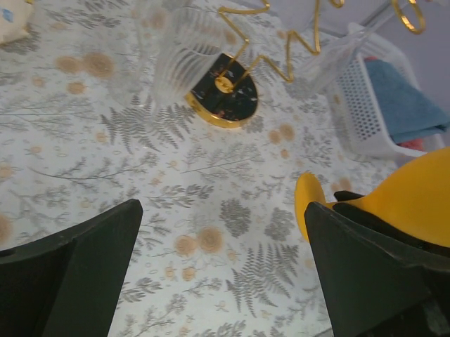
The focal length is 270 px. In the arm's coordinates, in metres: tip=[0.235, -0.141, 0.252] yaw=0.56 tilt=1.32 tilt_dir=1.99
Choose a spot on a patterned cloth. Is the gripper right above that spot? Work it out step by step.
Patterned cloth: pixel (222, 263)
Where the gripper would land: (130, 253)
Error right in the picture: about 0.133 m
Error up in the picture: about -0.007 m
Picture right, in the arm's axes = (cos(yaw), sin(yaw)) = (cos(0.56), sin(0.56)) = (0.847, 0.531)
Picture up, in the arm's axes = (-sin(yaw), cos(yaw)) = (-0.531, 0.847)
Move = error right * picture right + error up * picture up = 0.133 * (0.847, 0.531) + (-0.007) * (-0.531, 0.847) = (0.116, 0.065) m
Target = tip + move = (0.235, -0.141) + (0.116, 0.065) = (0.351, -0.076) m
Distance to move = sqrt(0.116^2 + 0.065^2) = 0.133 m
Lined up (within 0.02 m)? 0.133 >= 0.02, so no
